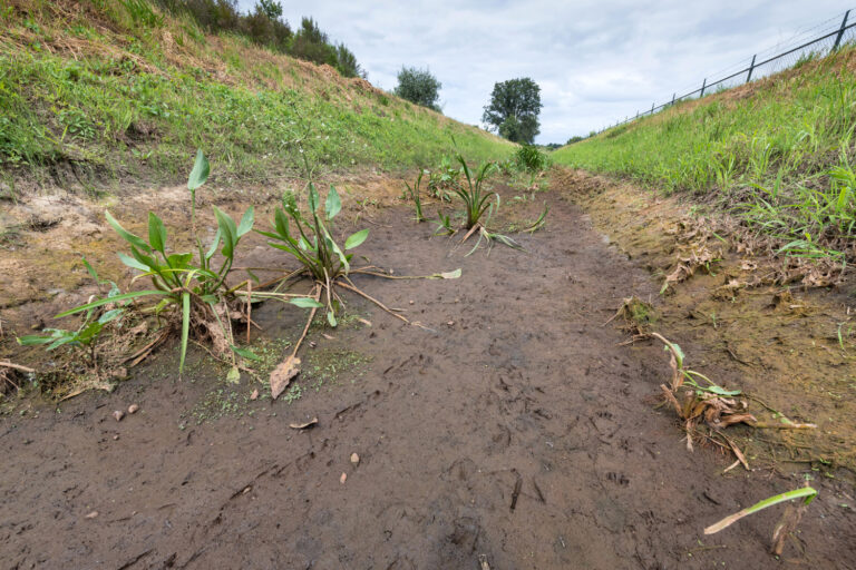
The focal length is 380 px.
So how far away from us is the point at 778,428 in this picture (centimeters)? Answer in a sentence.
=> The point at 778,428 sits about 62.1cm away.
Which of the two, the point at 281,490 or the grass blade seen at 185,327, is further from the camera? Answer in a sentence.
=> The grass blade seen at 185,327 is more distant.
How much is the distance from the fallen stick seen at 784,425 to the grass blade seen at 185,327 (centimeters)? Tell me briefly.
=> Roughly 104.1cm in a straight line.
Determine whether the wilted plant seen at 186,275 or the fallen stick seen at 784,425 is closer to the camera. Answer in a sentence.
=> The fallen stick is closer.
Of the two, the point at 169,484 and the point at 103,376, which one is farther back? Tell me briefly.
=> Farther: the point at 103,376
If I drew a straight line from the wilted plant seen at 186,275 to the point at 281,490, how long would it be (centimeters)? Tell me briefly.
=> Around 54.4cm, point to point.
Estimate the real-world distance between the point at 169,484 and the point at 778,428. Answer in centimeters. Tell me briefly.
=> Around 96.8cm, point to point.
